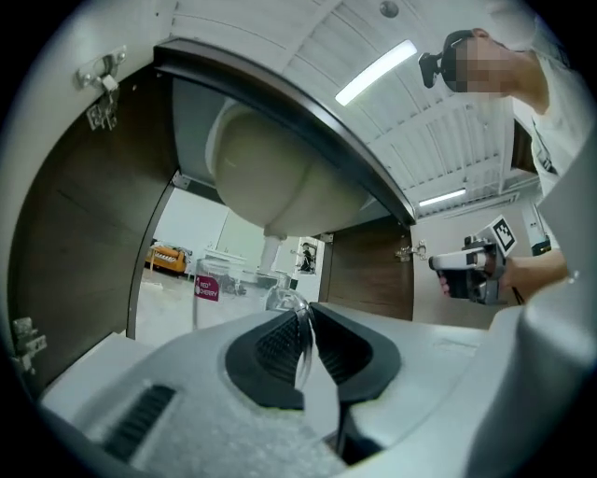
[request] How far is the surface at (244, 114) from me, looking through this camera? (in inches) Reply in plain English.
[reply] Roughly 7.7 inches.
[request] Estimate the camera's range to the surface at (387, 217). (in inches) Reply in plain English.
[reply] Somewhere near 20.2 inches.
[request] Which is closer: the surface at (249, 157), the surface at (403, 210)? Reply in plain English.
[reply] That's the surface at (249, 157).
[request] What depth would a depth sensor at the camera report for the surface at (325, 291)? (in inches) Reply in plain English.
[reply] The camera is 26.3 inches from the surface at (325, 291).
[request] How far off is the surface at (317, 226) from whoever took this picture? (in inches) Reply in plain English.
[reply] Approximately 16.0 inches.
